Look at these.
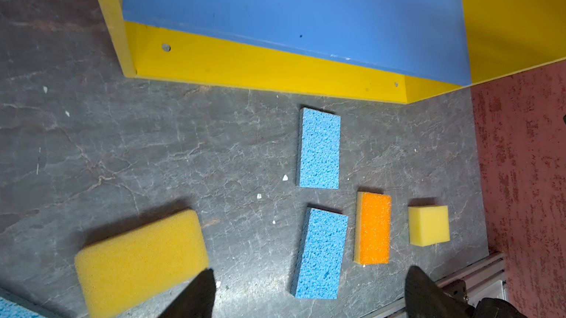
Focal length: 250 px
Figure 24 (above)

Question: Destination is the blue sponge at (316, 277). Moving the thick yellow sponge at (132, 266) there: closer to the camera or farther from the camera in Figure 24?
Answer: farther

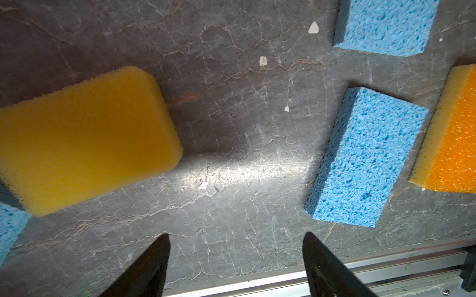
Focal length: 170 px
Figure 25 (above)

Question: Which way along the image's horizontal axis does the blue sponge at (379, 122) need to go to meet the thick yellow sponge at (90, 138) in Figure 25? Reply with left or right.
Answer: left

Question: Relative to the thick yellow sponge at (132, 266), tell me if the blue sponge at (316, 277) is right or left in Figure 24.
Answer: right

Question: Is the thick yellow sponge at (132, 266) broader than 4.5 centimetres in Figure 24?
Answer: yes

